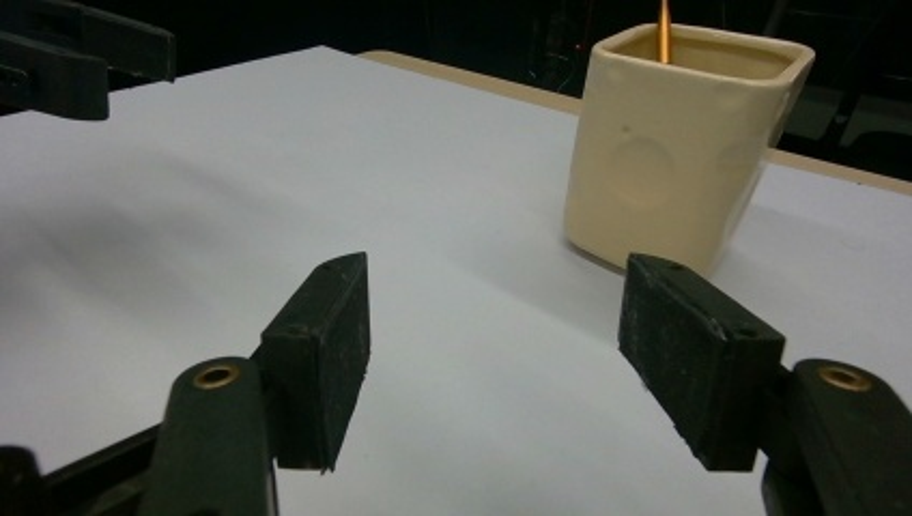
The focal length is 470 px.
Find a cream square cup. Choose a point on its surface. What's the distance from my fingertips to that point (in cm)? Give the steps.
Where the fingertips would meet: at (491, 284), depth ≈ 11.2 cm
Cream square cup: at (682, 121), depth ≈ 19.1 cm
Ahead = object depth − fingertip depth = 19.1 − 11.2 = 7.9 cm
Right of the fingertips ≈ 8.5 cm
Down from the fingertips ≈ -6.2 cm
Straight-line distance = √(ahead² + right² + down²) = √(7.9² + 8.5² + (-6.2)²) = 13.2 cm
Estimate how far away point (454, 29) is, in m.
1.579
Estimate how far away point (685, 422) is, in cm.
7.7
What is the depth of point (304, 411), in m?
0.069
